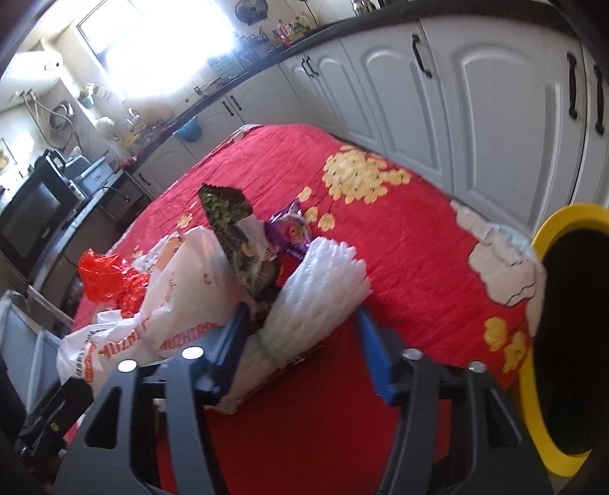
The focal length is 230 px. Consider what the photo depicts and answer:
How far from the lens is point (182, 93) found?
147.2cm

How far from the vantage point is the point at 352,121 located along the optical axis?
1.034m

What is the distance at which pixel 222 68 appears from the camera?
1.444 metres

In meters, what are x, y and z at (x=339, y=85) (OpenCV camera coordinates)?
(0.165, -0.746, 0.862)

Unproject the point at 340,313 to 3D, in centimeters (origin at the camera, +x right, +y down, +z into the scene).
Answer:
(1.8, 3.1, 11.1)

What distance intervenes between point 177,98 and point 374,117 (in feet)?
5.584

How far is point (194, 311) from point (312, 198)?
0.149m

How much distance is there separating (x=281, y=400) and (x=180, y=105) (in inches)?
87.15

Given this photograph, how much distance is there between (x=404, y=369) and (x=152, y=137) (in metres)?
1.974

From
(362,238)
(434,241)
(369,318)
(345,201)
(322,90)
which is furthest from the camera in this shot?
(322,90)

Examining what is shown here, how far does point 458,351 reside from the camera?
90mm

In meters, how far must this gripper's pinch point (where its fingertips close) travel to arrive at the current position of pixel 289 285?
0.026

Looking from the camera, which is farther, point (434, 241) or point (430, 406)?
point (434, 241)

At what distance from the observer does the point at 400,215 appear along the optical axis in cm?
15.0

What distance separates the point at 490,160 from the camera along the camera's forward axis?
1.386 feet

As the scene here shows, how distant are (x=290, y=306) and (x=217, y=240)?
0.169 ft

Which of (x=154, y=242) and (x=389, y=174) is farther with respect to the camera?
(x=154, y=242)

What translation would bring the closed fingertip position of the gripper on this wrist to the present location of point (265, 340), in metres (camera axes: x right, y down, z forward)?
(-0.019, 0.007, -0.024)

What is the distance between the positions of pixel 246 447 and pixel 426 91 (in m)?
0.768

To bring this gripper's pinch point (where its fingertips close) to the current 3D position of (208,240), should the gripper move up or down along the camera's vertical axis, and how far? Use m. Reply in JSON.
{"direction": "up", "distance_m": 0.042}

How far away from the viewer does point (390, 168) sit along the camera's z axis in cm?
18.0

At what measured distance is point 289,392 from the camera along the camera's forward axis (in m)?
0.117

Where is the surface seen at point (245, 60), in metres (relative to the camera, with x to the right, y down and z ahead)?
(-0.480, -1.587, 1.435)

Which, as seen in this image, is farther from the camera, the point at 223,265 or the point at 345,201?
the point at 345,201

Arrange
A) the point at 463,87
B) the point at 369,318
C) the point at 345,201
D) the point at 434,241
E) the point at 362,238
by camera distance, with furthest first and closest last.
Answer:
the point at 463,87 > the point at 345,201 > the point at 362,238 > the point at 434,241 > the point at 369,318

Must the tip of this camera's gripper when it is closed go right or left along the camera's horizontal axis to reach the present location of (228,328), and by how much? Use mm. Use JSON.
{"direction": "left", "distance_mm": 33}

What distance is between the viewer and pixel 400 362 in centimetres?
7.1
